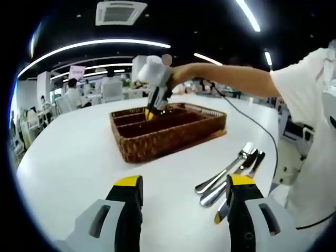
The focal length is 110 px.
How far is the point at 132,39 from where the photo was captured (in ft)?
8.300

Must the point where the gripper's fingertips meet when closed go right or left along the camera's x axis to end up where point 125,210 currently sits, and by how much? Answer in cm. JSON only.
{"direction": "left", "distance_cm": 3.5}

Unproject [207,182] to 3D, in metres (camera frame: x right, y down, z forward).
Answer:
(0.046, 0.084, 0.159)

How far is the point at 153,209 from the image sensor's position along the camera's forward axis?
0.369ft

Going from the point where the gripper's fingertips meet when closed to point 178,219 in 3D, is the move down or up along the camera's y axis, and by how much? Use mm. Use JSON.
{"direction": "down", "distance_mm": 58}

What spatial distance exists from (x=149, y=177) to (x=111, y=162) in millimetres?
91

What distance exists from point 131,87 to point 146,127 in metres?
3.083

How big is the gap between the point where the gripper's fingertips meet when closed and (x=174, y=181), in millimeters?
51

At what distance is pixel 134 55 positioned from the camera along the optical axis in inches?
143.25

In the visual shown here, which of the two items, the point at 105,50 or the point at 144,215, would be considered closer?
the point at 144,215

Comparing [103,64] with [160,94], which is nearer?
[160,94]

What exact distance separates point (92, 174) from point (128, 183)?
0.131 metres

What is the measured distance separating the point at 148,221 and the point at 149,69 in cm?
29.7

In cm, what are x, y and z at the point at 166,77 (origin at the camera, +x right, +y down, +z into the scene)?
(-3.4, -13.5, 26.5)

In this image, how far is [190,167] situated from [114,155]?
163 mm

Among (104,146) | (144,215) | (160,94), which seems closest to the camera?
(144,215)

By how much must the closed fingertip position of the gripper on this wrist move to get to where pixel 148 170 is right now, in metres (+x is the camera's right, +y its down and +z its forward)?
(-0.052, 0.021, 0.057)

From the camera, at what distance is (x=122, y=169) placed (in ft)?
0.573

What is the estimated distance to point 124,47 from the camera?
3074mm

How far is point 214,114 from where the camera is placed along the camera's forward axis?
1.368ft

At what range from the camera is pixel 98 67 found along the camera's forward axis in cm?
335.5

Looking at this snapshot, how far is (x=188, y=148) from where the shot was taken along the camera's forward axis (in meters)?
0.255

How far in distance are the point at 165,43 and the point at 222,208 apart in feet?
14.853

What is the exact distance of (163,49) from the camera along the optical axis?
3684 millimetres

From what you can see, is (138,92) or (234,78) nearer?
(234,78)

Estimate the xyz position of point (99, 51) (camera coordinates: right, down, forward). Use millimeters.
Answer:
(-3148, -3044, 2666)

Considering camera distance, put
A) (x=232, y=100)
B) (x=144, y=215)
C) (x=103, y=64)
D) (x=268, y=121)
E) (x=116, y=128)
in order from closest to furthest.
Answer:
1. (x=144, y=215)
2. (x=116, y=128)
3. (x=268, y=121)
4. (x=232, y=100)
5. (x=103, y=64)
